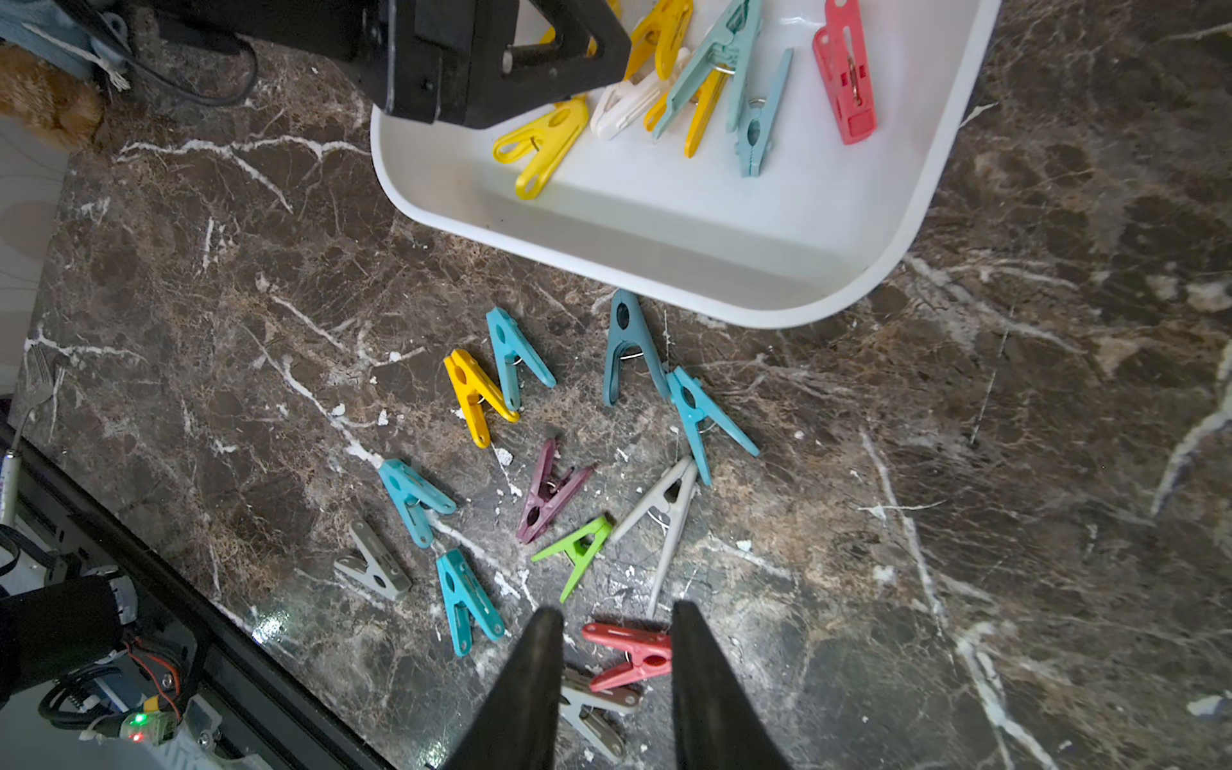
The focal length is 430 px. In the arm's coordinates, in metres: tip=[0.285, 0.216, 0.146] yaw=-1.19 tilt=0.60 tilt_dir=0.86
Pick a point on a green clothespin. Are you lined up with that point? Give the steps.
Green clothespin: pixel (597, 530)
Spot straight below the gripper: (694, 505)
Gap right in the image ≈ -0.051 m
Gap up in the image ≈ -0.015 m
Image right, in the arm's axes = (cos(yaw), sin(yaw)) = (cos(-1.19), sin(-1.19)) = (0.372, -0.928)
Image up, in the arm's axes = (-sin(yaw), cos(yaw)) = (0.928, 0.372)
Move = gap right × image right + gap up × image up = -0.051 × (0.372, -0.928) + (-0.015) × (0.928, 0.372) = (-0.033, 0.042) m
New position = tip + move = (0.285, 0.216) + (-0.033, 0.042) = (0.252, 0.258) m
Distance to move = √((-0.033)² + 0.042²) = 0.053 m
Lined up (within 0.02 m)? 0.053 ≥ 0.02, so no
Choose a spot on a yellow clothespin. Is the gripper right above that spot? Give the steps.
Yellow clothespin: pixel (472, 383)
Spot straight below the gripper: (694, 505)
Gap right in the image ≈ -0.128 m
Gap up in the image ≈ 0.060 m
Image right, in the arm's axes = (cos(yaw), sin(yaw)) = (cos(-1.19), sin(-1.19)) = (0.372, -0.928)
Image up, in the arm's axes = (-sin(yaw), cos(yaw)) = (0.928, 0.372)
Move = gap right × image right + gap up × image up = -0.128 × (0.372, -0.928) + 0.060 × (0.928, 0.372) = (0.008, 0.141) m
New position = tip + move = (0.285, 0.216) + (0.008, 0.141) = (0.293, 0.357) m
Distance to move = √(0.008² + 0.141²) = 0.141 m
Lined up (within 0.02 m)? 0.141 ≥ 0.02, so no
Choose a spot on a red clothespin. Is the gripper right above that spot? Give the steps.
Red clothespin: pixel (840, 54)
Spot straight below the gripper: (694, 505)
Gap right in the image ≈ 0.067 m
Gap up in the image ≈ 0.190 m
Image right, in the arm's axes = (cos(yaw), sin(yaw)) = (cos(-1.19), sin(-1.19)) = (0.372, -0.928)
Image up, in the arm's axes = (-sin(yaw), cos(yaw)) = (0.928, 0.372)
Move = gap right × image right + gap up × image up = 0.067 × (0.372, -0.928) + 0.190 × (0.928, 0.372) = (0.201, 0.009) m
New position = tip + move = (0.285, 0.216) + (0.201, 0.009) = (0.486, 0.225) m
Distance to move = √(0.201² + 0.009²) = 0.201 m
Lined up (within 0.02 m)? 0.201 ≥ 0.02, so no
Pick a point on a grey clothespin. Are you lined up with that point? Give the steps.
Grey clothespin: pixel (374, 570)
Spot straight below the gripper: (694, 505)
Gap right in the image ≈ -0.200 m
Gap up in the image ≈ -0.049 m
Image right, in the arm's axes = (cos(yaw), sin(yaw)) = (cos(-1.19), sin(-1.19)) = (0.372, -0.928)
Image up, in the arm's axes = (-sin(yaw), cos(yaw)) = (0.928, 0.372)
Move = gap right × image right + gap up × image up = -0.200 × (0.372, -0.928) + (-0.049) × (0.928, 0.372) = (-0.120, 0.167) m
New position = tip + move = (0.285, 0.216) + (-0.120, 0.167) = (0.165, 0.383) m
Distance to move = √((-0.120)² + 0.167²) = 0.206 m
Lined up (within 0.02 m)? 0.206 ≥ 0.02, so no
